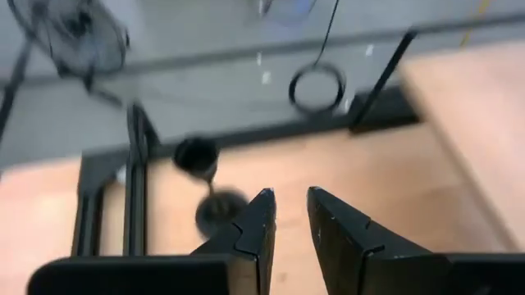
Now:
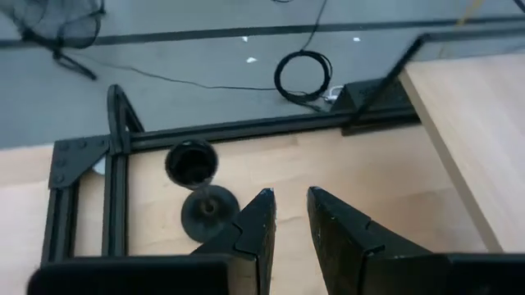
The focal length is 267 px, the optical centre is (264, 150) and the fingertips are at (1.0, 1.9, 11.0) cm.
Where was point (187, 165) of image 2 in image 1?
[193, 161]
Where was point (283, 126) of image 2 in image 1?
[292, 129]
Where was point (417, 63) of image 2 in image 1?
[414, 57]
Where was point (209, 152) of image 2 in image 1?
[212, 146]
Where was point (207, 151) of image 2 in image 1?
[210, 145]
